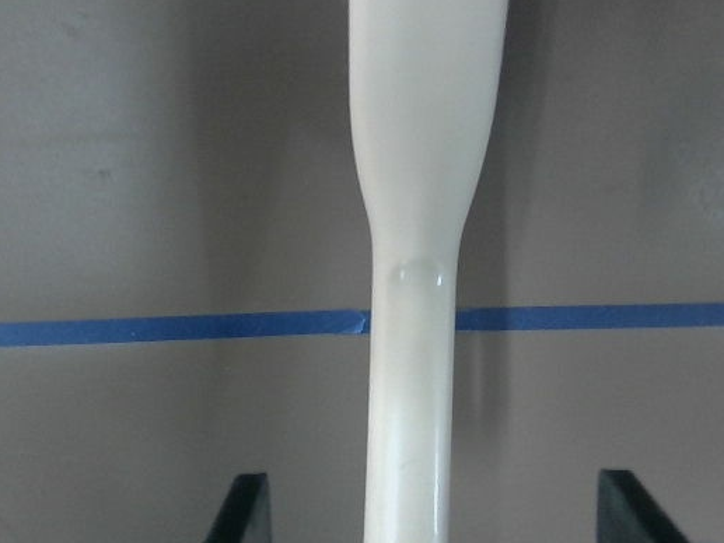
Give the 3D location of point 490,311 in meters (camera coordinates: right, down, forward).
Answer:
(0.047, 0.014, 0.236)

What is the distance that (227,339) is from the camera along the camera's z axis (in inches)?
9.43

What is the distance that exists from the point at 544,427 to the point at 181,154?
0.545ft

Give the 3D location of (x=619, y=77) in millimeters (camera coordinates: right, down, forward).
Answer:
(82, -62, 204)

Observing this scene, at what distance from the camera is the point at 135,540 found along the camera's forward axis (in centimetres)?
27.1

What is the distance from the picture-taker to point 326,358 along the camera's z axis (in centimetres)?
23.9

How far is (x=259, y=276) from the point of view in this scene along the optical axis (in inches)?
9.08

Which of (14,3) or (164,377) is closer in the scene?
(14,3)

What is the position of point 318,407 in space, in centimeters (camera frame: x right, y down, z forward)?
(-1.6, 5.1, 24.6)

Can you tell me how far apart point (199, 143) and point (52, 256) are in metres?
0.067

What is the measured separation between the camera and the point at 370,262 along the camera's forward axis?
228mm

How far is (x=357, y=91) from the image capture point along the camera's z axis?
0.195 meters

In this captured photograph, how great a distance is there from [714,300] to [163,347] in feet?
0.666

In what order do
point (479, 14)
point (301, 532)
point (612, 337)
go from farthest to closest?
1. point (301, 532)
2. point (612, 337)
3. point (479, 14)

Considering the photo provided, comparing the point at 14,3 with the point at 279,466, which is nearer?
the point at 14,3

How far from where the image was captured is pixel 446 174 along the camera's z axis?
200 mm

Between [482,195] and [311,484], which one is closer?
[482,195]

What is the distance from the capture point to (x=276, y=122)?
0.209 metres

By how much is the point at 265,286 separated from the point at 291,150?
0.050 meters

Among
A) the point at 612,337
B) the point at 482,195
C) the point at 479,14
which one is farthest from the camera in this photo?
the point at 612,337

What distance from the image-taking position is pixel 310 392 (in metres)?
0.244

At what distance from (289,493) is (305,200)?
0.119 m

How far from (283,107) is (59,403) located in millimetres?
140
